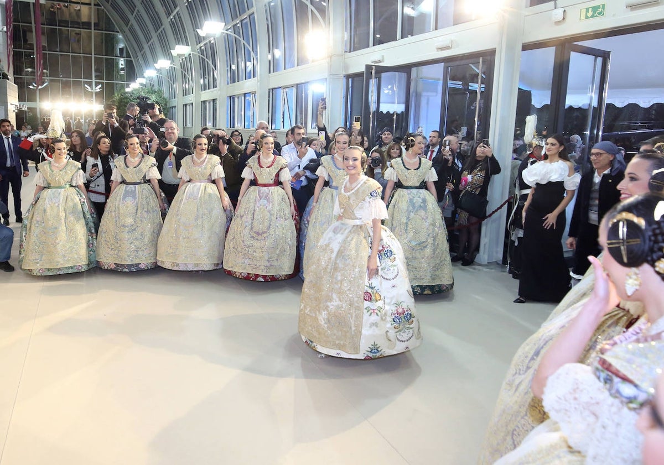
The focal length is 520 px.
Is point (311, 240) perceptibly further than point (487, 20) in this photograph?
No

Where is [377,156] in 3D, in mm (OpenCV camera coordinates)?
(465, -778, 5320)

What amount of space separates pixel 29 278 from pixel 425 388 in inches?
169

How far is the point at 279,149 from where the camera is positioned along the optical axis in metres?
7.24

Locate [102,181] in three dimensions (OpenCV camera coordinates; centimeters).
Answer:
(-276, -62, 629)

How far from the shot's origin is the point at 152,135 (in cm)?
715

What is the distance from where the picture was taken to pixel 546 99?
20.4 ft

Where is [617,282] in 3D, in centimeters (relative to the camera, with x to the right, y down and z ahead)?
(68, 12, 125)

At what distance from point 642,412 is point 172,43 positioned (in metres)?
27.0

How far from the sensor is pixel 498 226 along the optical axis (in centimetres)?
654

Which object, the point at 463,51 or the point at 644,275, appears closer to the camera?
the point at 644,275

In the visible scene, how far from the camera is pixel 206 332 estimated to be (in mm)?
4117

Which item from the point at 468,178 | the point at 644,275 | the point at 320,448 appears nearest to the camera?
the point at 644,275

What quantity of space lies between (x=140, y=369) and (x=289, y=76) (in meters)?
11.1

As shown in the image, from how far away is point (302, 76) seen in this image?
12469mm

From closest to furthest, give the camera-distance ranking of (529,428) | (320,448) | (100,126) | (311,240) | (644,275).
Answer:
(644,275) → (529,428) → (320,448) → (311,240) → (100,126)

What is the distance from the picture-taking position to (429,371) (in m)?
3.55

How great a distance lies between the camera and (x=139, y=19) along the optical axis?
29.7 metres

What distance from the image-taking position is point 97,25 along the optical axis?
32969mm

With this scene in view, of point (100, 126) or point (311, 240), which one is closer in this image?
point (311, 240)

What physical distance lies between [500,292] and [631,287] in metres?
4.32

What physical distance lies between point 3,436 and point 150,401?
734mm

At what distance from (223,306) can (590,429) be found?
3.95 m
